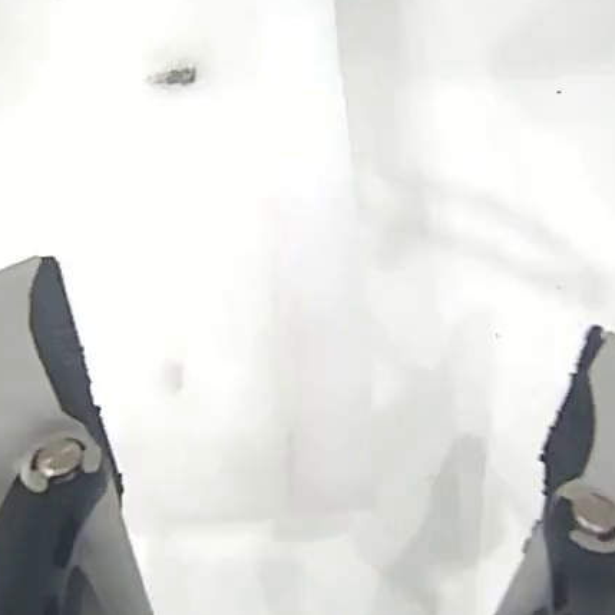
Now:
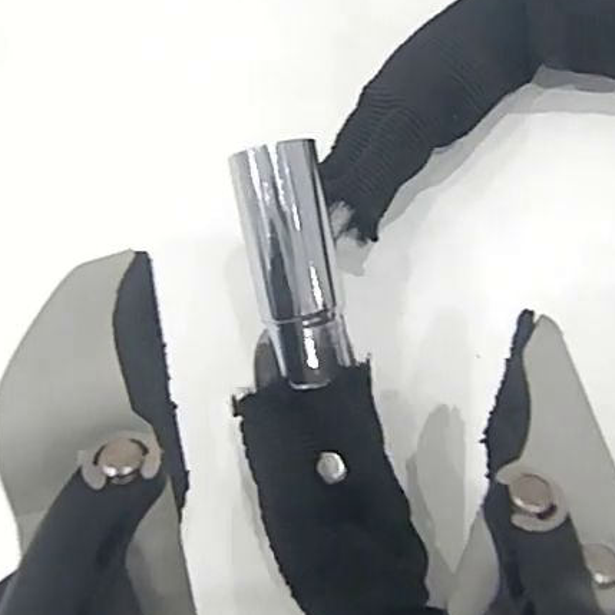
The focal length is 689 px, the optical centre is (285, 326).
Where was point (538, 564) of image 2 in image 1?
on the gripper
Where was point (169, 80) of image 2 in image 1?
out of view
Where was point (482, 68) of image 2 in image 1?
out of view
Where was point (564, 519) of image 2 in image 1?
on the gripper
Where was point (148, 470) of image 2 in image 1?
on the gripper
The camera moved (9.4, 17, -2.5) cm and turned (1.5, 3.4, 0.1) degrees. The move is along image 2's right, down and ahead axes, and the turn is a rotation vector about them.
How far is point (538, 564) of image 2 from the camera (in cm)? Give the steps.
In image 1: it moves with the camera, so can't triangulate
Depth ≈ 8.0 cm
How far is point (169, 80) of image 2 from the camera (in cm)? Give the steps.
In image 1: out of view, so can't triangulate
Depth ≈ 19.4 cm
